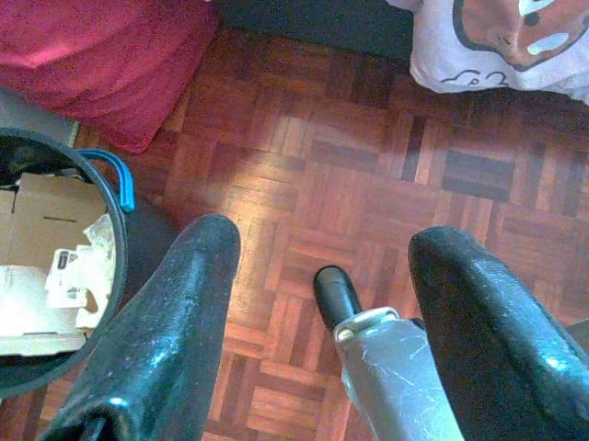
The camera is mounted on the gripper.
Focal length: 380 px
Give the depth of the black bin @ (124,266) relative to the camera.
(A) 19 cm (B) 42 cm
B
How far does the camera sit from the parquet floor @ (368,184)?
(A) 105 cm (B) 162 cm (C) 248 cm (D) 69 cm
D
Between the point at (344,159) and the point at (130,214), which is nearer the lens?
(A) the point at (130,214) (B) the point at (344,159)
A
